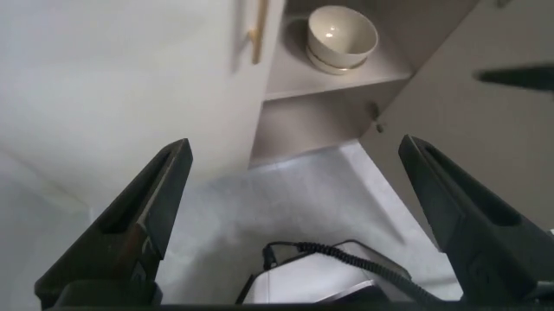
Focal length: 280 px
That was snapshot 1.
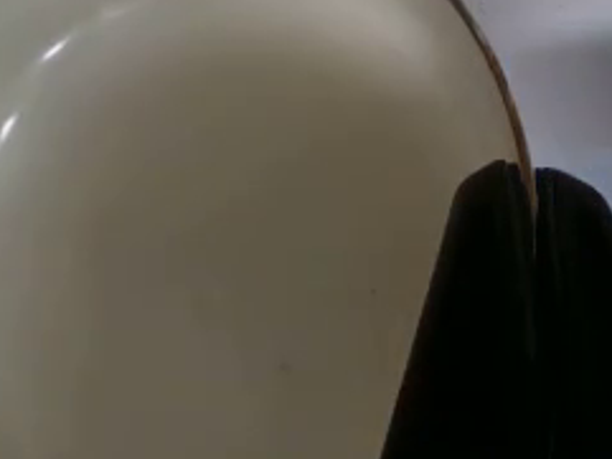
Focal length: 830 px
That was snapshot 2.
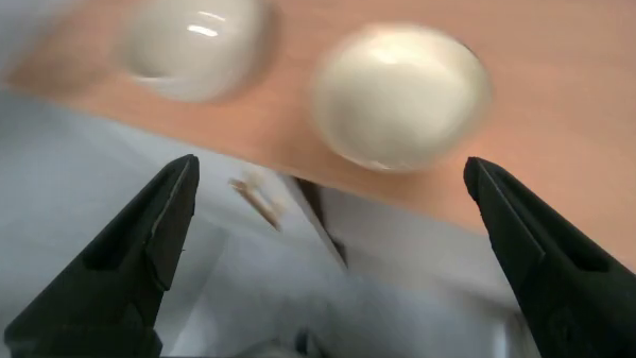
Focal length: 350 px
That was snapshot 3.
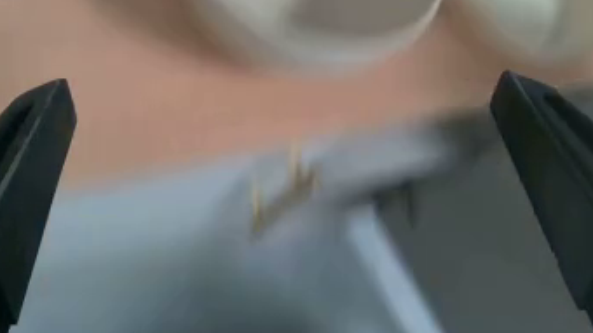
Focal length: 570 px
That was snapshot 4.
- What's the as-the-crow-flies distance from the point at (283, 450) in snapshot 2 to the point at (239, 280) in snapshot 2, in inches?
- 1.5 in
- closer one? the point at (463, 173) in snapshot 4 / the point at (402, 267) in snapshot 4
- the point at (463, 173) in snapshot 4
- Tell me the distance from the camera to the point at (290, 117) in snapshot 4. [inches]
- 12.1 in
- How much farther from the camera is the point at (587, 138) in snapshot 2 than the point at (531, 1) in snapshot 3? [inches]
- 7.8 in
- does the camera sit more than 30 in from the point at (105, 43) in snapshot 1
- nope
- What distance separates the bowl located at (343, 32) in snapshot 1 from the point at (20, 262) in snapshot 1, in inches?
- 29.7 in
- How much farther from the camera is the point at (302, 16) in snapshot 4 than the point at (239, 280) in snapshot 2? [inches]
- 5.7 in
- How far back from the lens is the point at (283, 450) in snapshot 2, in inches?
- 7.0 in
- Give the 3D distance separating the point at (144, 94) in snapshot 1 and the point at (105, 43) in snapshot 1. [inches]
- 4.0 in
